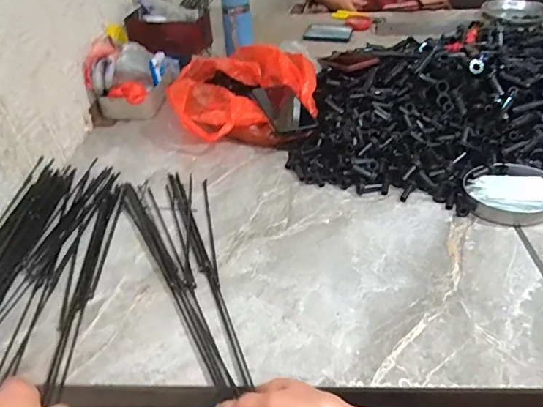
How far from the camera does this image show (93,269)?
52.0 centimetres

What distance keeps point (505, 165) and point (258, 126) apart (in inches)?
15.57

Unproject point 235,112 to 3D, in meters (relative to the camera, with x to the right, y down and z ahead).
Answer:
(-0.061, -0.154, 0.713)

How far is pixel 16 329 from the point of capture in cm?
45.8

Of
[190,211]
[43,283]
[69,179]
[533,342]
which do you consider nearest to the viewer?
[533,342]

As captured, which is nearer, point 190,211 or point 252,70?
point 190,211

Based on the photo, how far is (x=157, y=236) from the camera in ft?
1.846

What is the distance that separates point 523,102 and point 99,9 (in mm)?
795

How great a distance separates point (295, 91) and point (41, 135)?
1.407 feet

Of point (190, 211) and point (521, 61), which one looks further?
point (521, 61)

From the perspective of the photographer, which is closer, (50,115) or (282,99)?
(50,115)

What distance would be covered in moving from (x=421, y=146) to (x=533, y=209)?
178mm

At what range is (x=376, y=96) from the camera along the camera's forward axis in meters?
0.773

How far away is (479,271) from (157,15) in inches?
31.70

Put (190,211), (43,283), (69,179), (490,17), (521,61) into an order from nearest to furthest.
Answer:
1. (43,283)
2. (190,211)
3. (69,179)
4. (521,61)
5. (490,17)

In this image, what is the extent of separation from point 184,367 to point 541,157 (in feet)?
1.918

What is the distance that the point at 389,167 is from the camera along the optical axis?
0.625 metres

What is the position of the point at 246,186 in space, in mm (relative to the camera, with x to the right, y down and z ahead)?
(-39, -26, 645)

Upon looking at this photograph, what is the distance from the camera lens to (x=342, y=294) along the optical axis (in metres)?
0.477

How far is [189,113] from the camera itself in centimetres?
70.3

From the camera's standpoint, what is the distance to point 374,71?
812mm

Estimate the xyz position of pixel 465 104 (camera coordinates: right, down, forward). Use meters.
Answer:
(0.326, -0.167, 0.698)

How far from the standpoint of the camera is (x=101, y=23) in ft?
2.773
